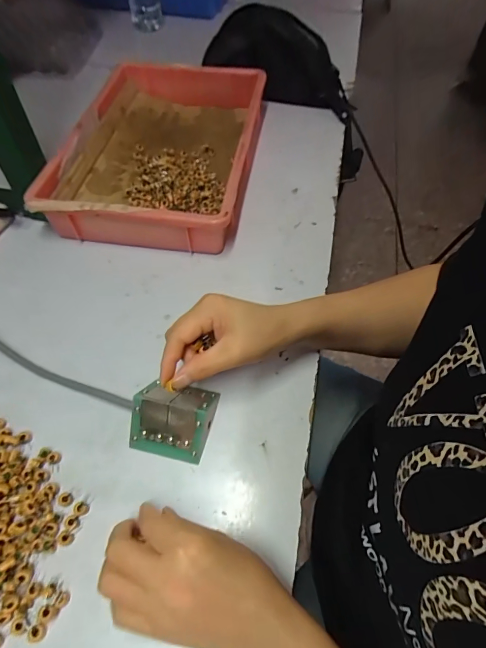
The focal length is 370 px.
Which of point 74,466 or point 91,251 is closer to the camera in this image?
point 74,466

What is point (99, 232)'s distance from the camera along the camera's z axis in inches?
18.88

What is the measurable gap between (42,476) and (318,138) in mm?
643

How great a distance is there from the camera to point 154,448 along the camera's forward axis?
1.070 ft

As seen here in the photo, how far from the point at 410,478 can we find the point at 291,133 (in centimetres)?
63.3

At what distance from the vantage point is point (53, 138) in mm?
794

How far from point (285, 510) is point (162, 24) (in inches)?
41.97

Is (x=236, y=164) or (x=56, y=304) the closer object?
(x=56, y=304)

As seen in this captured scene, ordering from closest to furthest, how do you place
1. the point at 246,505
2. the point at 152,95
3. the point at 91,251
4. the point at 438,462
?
the point at 438,462
the point at 246,505
the point at 91,251
the point at 152,95

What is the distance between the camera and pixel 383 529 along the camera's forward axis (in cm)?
23.1

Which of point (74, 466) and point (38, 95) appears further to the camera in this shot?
point (38, 95)

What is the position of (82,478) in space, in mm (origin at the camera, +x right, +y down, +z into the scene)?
(-144, 142, 316)

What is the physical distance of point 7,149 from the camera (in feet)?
1.504

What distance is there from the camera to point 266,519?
294 mm

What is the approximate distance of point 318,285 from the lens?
0.456 m

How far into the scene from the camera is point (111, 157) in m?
0.576

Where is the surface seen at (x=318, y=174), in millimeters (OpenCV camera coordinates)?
(118, -223, 593)

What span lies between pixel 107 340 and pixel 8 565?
8.98 inches

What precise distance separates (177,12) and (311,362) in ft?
3.135

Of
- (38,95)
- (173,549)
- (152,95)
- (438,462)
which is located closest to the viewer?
(438,462)

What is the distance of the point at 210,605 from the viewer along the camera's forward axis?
0.688 ft

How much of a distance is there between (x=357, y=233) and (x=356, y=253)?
97mm

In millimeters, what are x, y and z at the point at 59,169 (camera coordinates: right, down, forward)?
(-237, -195, 505)
